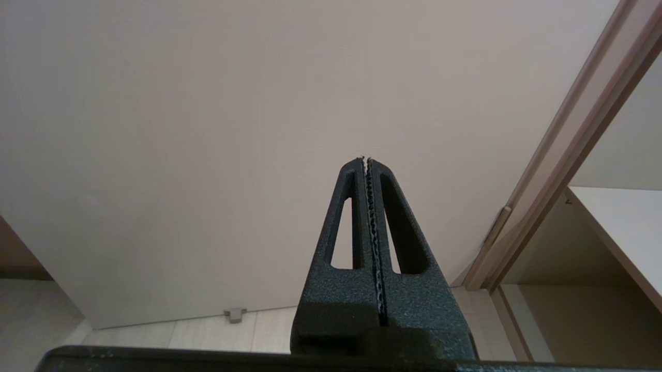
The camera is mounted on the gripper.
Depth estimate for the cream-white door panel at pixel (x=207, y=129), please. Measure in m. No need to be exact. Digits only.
0.48
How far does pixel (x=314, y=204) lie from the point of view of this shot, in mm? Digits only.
595
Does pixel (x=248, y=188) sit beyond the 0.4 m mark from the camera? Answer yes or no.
yes
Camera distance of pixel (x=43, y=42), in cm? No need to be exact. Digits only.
39
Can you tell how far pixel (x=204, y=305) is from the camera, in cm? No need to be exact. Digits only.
77
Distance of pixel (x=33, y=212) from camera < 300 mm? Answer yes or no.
no
